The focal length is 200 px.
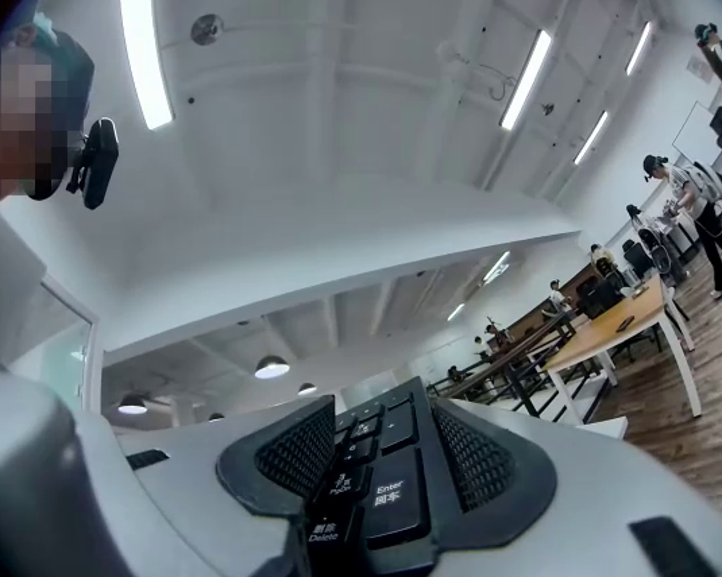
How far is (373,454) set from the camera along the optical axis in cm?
8.0

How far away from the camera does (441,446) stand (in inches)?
2.53

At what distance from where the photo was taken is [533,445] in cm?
3.7

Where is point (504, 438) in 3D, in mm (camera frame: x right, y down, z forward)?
(44, 47, 45)

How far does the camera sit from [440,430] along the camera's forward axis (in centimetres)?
7.5

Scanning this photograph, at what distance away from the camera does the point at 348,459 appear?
83mm

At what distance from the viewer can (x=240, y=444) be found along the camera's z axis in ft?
0.17

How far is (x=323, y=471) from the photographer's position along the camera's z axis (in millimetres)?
75

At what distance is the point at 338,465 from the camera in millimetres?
79

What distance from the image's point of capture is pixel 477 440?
53 millimetres
